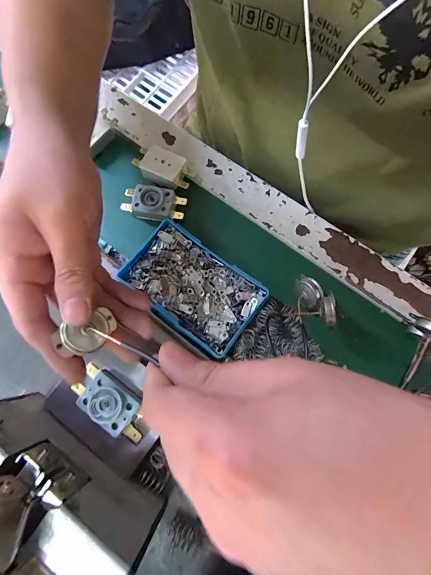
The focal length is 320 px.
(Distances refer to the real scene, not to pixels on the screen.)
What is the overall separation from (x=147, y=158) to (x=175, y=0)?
41.8 centimetres

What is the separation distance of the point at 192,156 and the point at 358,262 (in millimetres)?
190

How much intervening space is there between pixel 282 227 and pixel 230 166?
82 millimetres

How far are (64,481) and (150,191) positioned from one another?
9.13 inches

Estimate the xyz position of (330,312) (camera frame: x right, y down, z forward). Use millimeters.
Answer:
(87, 19, 242)

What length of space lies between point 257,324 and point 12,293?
17.5 cm

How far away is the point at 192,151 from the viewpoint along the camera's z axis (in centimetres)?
32.2

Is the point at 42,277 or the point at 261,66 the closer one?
the point at 42,277

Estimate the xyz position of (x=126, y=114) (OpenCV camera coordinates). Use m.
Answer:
(-0.093, -0.182, 0.336)

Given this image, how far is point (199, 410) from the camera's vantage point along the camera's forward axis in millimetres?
111

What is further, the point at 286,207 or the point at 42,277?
the point at 286,207

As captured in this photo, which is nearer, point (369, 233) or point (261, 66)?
point (261, 66)

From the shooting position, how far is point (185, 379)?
133mm

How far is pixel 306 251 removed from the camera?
0.29 m

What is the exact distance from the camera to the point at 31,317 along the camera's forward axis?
17.4 cm

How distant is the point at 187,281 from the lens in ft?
0.93

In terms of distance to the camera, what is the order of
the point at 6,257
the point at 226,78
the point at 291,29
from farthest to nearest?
the point at 226,78 → the point at 291,29 → the point at 6,257

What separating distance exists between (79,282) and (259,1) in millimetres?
215

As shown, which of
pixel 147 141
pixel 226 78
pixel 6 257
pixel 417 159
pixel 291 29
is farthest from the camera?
pixel 147 141

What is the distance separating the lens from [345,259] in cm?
28.8

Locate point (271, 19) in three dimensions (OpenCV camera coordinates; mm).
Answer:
(39, -184, 219)

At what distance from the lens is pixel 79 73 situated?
0.757ft

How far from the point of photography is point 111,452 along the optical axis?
0.712 feet
